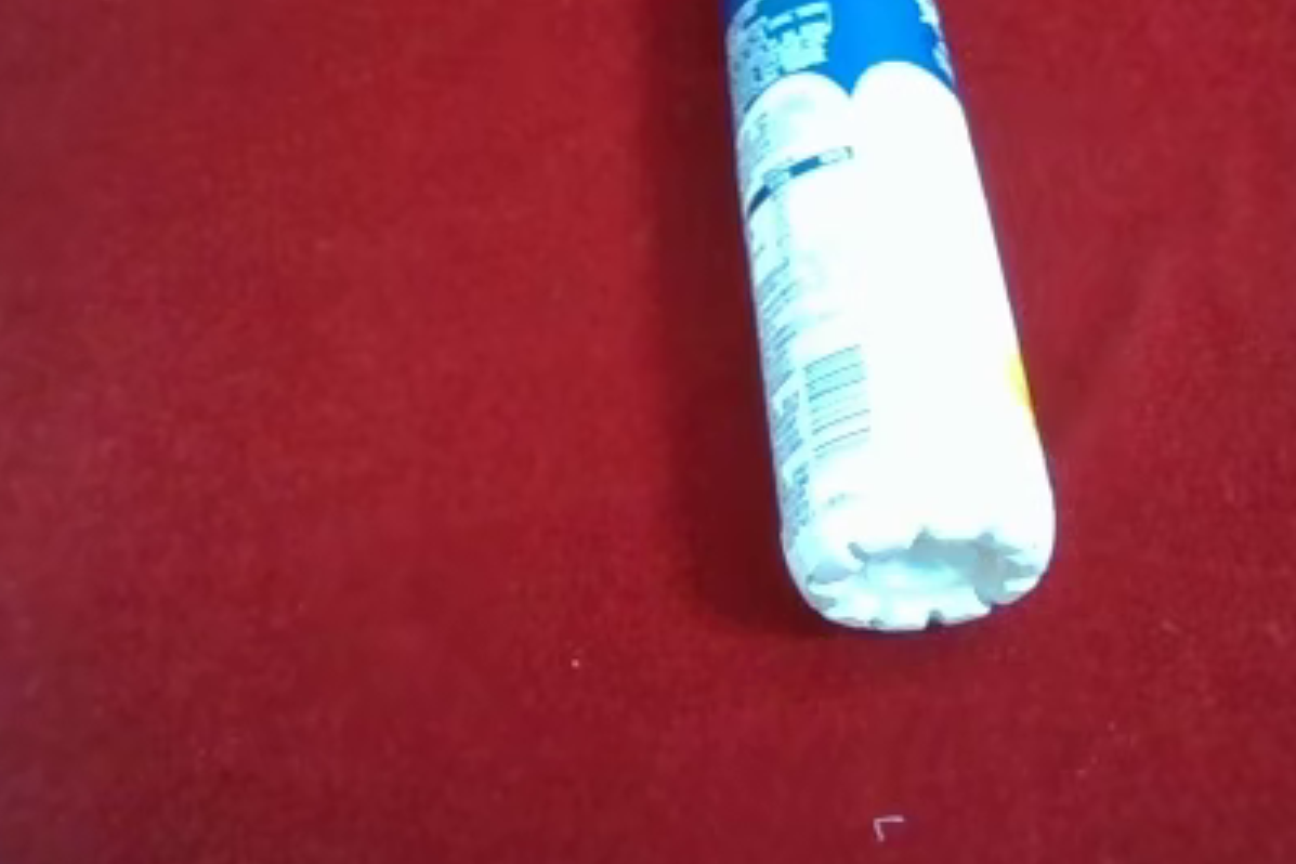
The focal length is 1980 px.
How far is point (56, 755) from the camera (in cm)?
37.1
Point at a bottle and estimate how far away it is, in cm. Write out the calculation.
Pixel: (865, 254)
Opposite edges: (746, 240), (987, 210)
Apparent size = sqrt((987 - 746)**2 + (240 - 210)**2) = 243 px
Real size ~ 4.8 cm
Distance from the camera = focal length * real size / apparent size = 1980 * 4.8 / 243 = 39.1 cm
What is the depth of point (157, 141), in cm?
45.0
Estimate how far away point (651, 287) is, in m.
0.427
